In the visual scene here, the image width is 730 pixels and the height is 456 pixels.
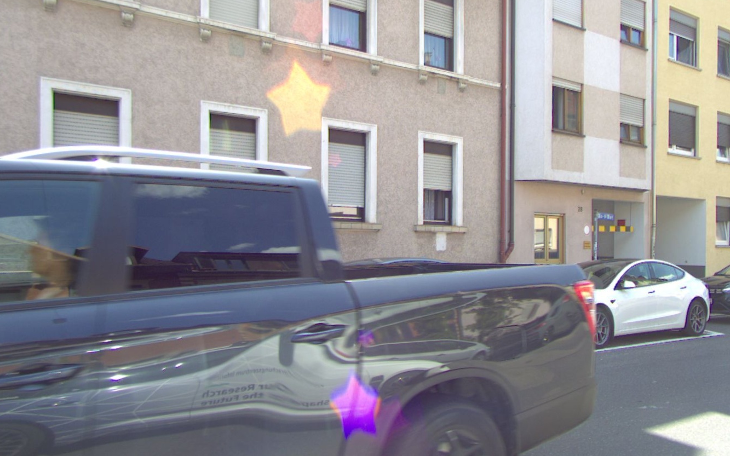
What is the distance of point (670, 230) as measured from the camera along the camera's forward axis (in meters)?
19.0

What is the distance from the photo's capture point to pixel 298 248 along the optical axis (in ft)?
12.6

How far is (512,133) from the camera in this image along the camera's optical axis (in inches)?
528

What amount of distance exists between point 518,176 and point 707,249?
9534mm

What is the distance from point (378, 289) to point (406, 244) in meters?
0.27

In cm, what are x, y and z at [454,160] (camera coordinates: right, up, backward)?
(202, 147, -1248)

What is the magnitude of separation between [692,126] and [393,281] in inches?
753

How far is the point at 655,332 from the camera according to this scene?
10.3 meters

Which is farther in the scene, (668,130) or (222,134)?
(668,130)

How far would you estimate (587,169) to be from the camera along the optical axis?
1429 centimetres

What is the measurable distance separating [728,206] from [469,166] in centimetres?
1226

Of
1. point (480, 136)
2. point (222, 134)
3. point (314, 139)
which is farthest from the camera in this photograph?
point (480, 136)

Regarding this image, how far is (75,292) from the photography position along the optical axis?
127 inches

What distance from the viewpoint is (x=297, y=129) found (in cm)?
1034

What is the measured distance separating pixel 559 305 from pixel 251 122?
7.93 m

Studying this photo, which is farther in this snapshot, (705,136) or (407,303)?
(705,136)

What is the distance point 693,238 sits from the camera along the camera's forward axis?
1843cm

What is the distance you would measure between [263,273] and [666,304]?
32.1 ft

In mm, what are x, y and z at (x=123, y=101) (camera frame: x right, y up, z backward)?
(-3939, 1970, -8696)

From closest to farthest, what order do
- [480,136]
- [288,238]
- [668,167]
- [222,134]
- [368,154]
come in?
[288,238], [222,134], [368,154], [480,136], [668,167]

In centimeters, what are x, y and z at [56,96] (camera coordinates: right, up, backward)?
(-482, 196, -831)

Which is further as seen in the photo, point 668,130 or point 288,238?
point 668,130

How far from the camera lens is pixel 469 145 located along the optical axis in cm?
1271
